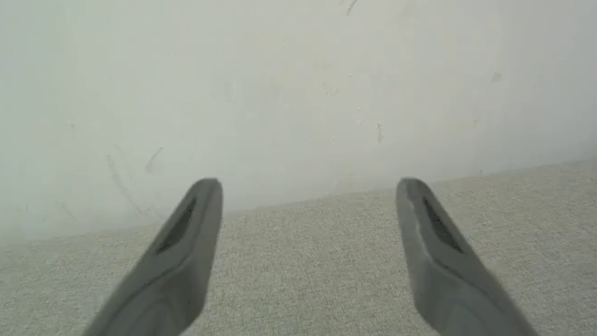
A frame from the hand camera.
Q: How much further from the lens than point (337, 235) is point (413, 22)? Roughly is fine. Spell it out.
A: ten centimetres
Q: In the actual world, point (174, 183) is how far from point (319, 263)? Roughly is fine. Spell it out.
A: twenty-two centimetres
Q: How far is point (79, 175) from me, looking through this camera? Roughly is fine. Spell it out.
A: forty-three centimetres
